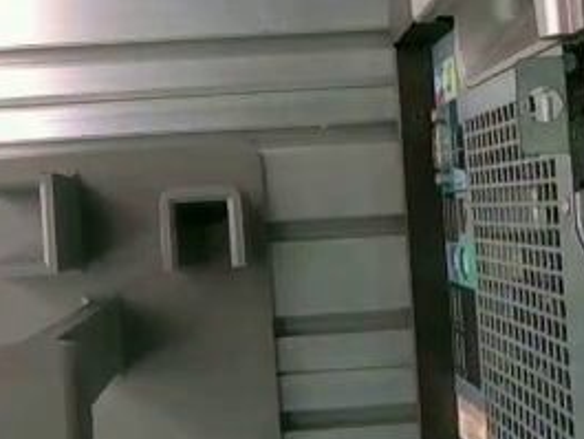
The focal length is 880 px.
I wonder if the spot at pixel (120, 195) is further away from the camera than the spot at pixel (501, 391). (yes/no)
Answer: yes
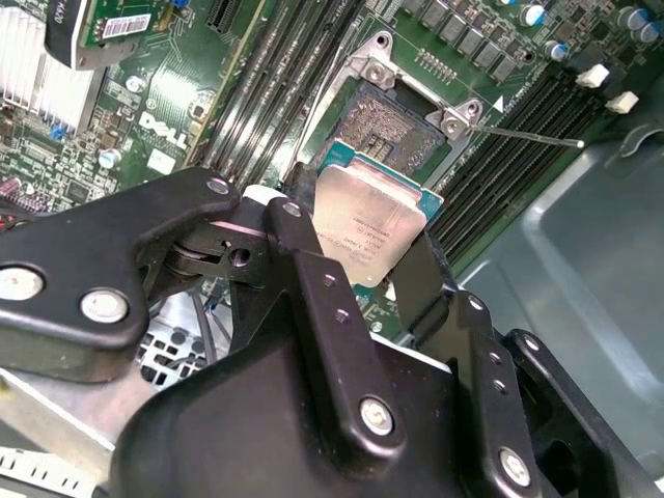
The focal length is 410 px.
I wonder if the spot at pixel (553, 65) is further away from the camera than the spot at pixel (37, 185). (yes/no)
Answer: no
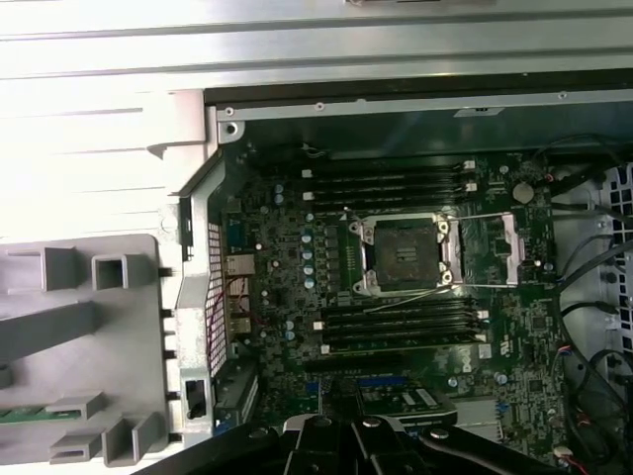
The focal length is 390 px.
I wonder if the spot at pixel (410, 459) is further away from the camera than the socket near (406, 256). (yes/no)
Answer: no
